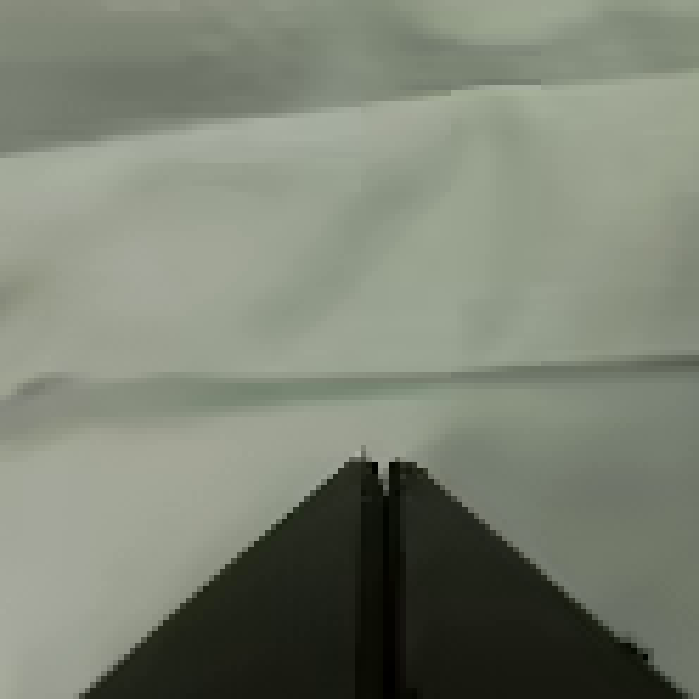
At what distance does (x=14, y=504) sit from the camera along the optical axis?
0.744 feet

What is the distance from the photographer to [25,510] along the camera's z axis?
0.23m

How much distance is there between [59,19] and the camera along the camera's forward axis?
22.1 centimetres

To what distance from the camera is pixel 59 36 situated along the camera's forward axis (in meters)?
0.22

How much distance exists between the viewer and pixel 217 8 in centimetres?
22.9
